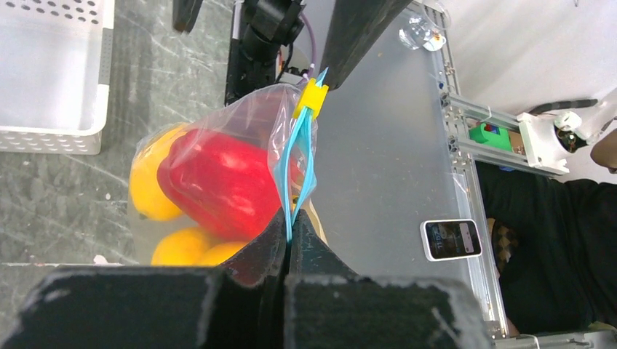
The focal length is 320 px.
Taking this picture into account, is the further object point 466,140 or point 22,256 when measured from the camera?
point 466,140

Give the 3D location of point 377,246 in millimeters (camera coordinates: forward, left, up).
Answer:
(549, -123, -123)

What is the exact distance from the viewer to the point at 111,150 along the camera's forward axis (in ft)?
1.359

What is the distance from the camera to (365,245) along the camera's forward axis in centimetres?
53.8

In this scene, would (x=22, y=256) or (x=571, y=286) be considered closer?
(x=22, y=256)

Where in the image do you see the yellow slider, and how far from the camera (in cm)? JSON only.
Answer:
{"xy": [313, 96], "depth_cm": 11.4}

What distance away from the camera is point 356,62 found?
142mm

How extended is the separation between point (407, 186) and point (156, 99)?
0.472 metres

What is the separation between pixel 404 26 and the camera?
77.0 centimetres

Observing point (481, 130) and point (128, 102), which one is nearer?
point (128, 102)

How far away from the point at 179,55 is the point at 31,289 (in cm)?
36.8

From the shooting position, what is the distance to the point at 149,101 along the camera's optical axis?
0.456m

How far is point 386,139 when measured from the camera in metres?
0.640

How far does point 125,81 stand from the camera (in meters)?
0.450

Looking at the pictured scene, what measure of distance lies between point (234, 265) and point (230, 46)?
21.26 inches

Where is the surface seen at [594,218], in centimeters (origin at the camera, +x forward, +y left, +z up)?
(83.1, -76.6, -11.2)

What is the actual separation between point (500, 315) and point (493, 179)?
418 mm

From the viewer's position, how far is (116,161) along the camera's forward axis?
0.413 m
